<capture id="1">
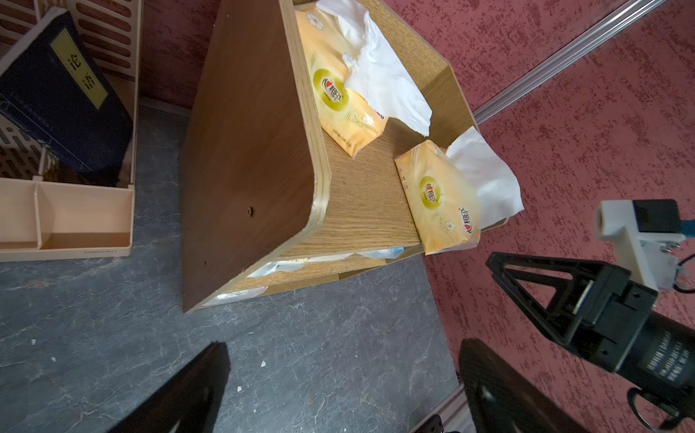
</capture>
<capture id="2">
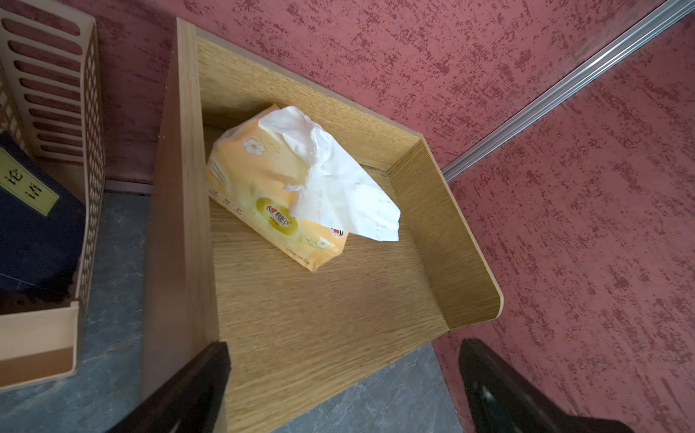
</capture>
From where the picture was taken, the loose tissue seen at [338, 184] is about 21.4 cm away.
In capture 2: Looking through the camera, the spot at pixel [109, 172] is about 45.4 cm away.
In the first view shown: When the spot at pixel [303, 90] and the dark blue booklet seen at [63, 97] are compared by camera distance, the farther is the dark blue booklet seen at [63, 97].
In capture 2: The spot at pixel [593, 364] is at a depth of 54.9 cm.
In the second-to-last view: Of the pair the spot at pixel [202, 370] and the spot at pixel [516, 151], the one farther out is the spot at pixel [516, 151].
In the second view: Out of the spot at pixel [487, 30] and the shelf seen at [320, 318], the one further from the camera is the spot at pixel [487, 30].
